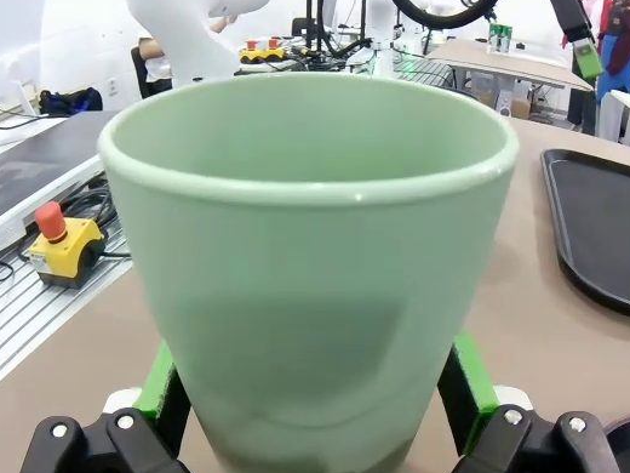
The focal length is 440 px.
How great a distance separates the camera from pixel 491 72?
4.447ft

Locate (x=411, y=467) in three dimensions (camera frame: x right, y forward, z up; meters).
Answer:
(0.044, 0.180, -0.107)

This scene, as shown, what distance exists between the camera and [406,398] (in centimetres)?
8.7

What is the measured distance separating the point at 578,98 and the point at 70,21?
14.153 ft

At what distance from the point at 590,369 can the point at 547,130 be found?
55.6 centimetres

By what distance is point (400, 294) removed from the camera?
65mm

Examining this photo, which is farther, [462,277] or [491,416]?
[491,416]

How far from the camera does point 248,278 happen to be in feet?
0.203

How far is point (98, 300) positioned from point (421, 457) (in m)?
0.236

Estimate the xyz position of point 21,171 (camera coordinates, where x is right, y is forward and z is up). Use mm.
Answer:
(-573, 714, 129)

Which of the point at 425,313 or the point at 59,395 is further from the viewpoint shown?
the point at 59,395

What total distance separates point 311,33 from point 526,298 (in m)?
2.089

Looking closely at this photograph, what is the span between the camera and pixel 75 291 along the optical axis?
1.680ft

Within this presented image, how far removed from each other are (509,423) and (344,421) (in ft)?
0.129

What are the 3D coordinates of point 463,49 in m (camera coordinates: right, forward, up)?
(0.675, 1.809, 0.864)

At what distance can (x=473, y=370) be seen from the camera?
0.359 feet

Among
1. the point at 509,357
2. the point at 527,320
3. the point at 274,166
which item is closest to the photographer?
the point at 274,166

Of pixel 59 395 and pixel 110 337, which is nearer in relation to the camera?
pixel 59 395

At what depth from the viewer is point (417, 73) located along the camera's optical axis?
1.867m

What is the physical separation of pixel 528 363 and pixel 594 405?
0.049 metres

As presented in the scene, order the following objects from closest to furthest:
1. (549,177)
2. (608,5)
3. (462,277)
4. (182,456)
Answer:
(462,277), (182,456), (549,177), (608,5)

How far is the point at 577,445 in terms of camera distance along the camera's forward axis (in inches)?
3.02

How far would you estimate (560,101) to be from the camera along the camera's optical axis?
13.089 feet
